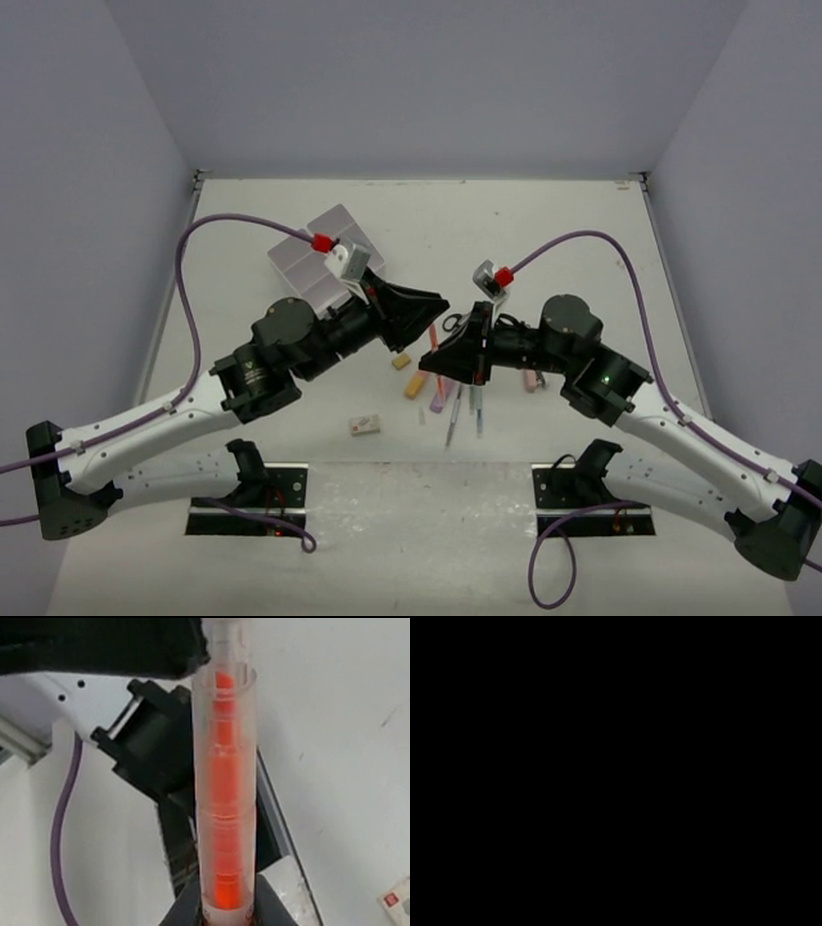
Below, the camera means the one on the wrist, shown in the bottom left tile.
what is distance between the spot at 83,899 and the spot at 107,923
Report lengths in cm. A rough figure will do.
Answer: 5cm
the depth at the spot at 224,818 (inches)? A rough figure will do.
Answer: 4in
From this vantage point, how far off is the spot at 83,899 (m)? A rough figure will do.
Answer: 0.63m
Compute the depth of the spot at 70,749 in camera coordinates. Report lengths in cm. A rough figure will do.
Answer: 79cm
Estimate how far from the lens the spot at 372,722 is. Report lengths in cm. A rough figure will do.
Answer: 52cm
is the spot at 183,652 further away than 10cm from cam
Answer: No
